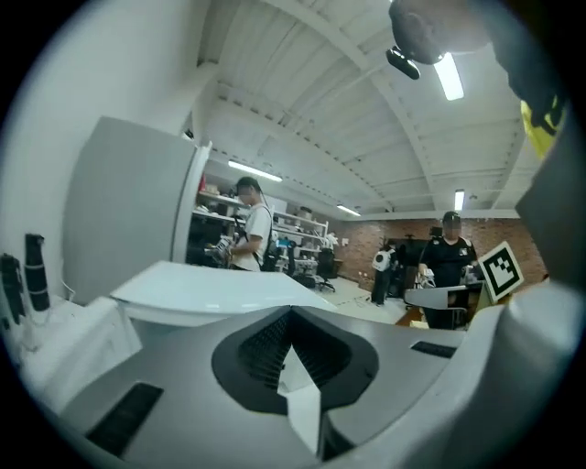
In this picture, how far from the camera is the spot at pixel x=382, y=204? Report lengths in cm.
396.2 cm
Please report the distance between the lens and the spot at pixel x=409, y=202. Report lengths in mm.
3489 mm
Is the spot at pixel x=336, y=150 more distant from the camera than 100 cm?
yes
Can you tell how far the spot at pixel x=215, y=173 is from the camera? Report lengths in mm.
3159 mm
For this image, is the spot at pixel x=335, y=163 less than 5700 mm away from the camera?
yes
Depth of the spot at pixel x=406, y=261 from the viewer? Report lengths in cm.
313.0 cm
